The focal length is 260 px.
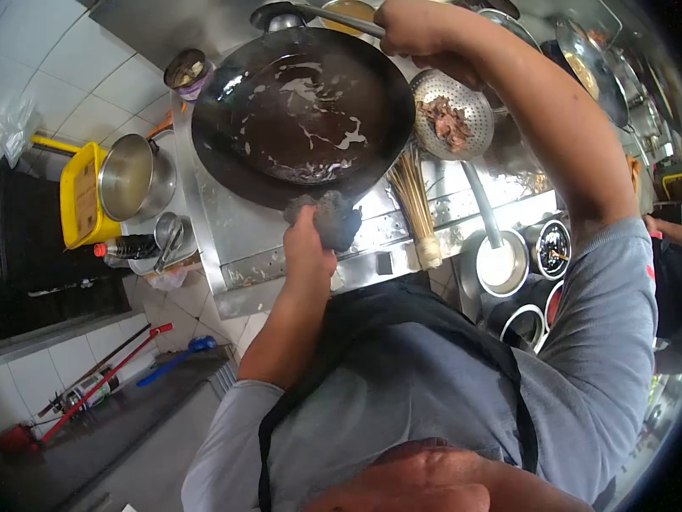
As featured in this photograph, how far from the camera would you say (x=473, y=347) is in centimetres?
23.2

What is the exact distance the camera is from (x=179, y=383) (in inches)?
42.17

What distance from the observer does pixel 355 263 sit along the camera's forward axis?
0.644 m

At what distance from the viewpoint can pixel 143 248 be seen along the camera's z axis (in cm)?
62.2

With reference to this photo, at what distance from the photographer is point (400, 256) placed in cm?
63.4

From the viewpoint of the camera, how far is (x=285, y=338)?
1.127 ft

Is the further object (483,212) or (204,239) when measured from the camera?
(204,239)

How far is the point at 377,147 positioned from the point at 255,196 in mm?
261

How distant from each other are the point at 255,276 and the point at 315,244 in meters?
0.394

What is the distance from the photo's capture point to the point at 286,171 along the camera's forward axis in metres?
0.494

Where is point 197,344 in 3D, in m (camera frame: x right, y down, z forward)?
(-0.822, 0.530, 1.305)

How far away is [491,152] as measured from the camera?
2.059 feet

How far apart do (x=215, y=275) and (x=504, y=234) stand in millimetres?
816

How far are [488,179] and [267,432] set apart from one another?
2.542 ft

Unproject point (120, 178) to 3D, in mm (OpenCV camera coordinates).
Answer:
(-749, -260, 631)

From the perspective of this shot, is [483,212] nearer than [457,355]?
No

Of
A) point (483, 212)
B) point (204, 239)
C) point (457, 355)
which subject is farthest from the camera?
point (204, 239)

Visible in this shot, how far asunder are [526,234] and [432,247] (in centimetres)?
32.5

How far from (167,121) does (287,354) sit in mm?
1189

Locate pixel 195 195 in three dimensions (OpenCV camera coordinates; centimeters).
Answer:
(-41.4, -17.2, 65.5)

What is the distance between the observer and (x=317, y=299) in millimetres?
361

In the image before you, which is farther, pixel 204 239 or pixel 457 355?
pixel 204 239

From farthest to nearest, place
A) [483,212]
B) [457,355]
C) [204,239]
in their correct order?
[204,239] → [483,212] → [457,355]
